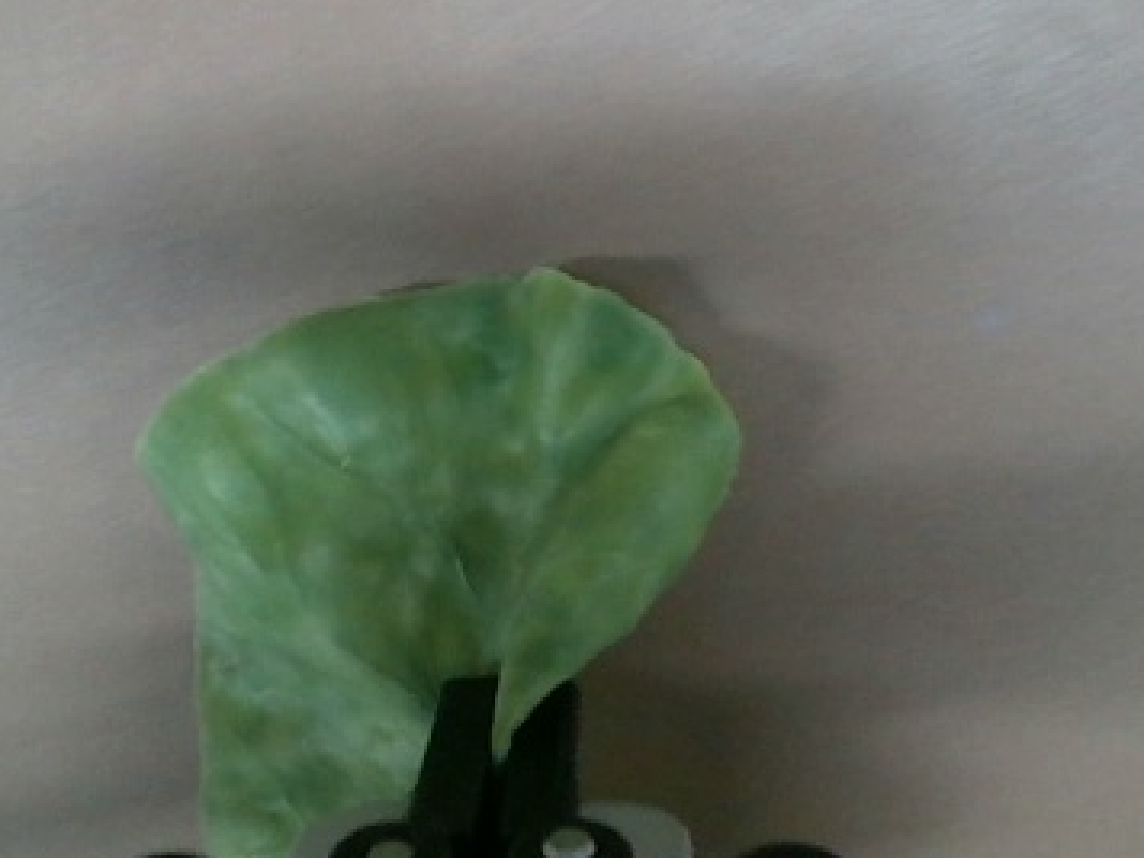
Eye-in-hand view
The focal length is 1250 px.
[INFO] the leaf span across: 76 millimeters
